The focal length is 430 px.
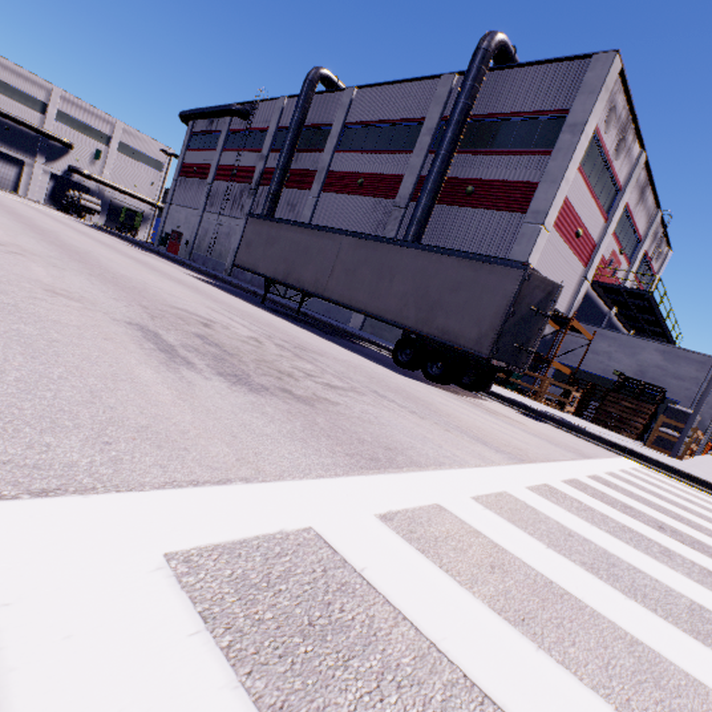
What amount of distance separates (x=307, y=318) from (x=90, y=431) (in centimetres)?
1929

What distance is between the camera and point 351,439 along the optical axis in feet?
13.6

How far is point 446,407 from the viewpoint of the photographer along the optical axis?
8.90 m

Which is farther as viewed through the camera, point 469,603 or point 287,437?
point 287,437

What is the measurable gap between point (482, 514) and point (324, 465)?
1.37 meters

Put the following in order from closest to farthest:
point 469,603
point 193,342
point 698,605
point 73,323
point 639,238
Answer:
point 469,603
point 698,605
point 73,323
point 193,342
point 639,238

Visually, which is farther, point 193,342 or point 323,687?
point 193,342

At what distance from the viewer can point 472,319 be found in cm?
1265

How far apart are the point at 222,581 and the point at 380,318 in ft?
44.5

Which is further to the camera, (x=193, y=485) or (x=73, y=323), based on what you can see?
(x=73, y=323)

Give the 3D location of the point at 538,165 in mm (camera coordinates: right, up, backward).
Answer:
(8388, 8770, -20627)

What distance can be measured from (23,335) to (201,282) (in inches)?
662

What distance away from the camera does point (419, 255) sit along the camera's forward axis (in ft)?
47.1

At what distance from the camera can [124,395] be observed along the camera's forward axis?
10.0 feet

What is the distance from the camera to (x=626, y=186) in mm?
25412

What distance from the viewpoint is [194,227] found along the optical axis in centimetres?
4117

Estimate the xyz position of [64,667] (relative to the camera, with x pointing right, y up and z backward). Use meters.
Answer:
(-0.79, -0.84, -1.07)

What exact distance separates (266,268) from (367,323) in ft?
25.0

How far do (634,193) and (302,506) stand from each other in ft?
105

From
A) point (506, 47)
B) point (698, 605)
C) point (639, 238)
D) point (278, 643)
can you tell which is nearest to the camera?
point (278, 643)

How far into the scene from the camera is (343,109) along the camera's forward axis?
2983 centimetres

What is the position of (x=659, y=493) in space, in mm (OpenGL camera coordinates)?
(5607, -2575, -8106)

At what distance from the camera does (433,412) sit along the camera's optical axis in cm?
759
